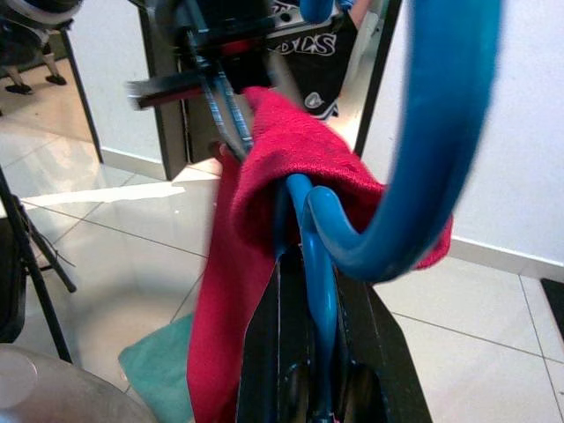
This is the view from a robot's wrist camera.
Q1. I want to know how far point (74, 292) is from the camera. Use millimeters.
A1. 1074

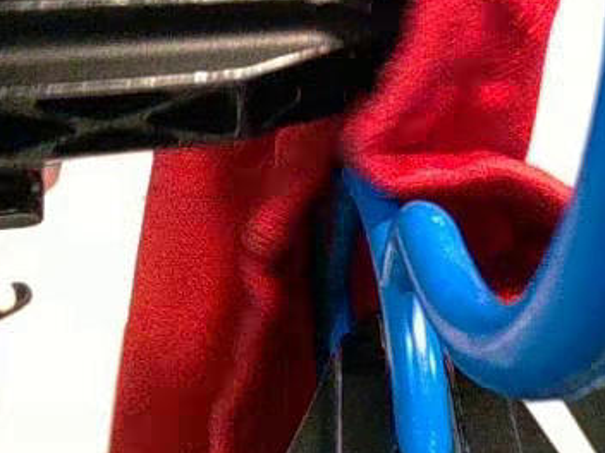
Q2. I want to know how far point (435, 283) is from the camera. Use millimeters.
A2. 62

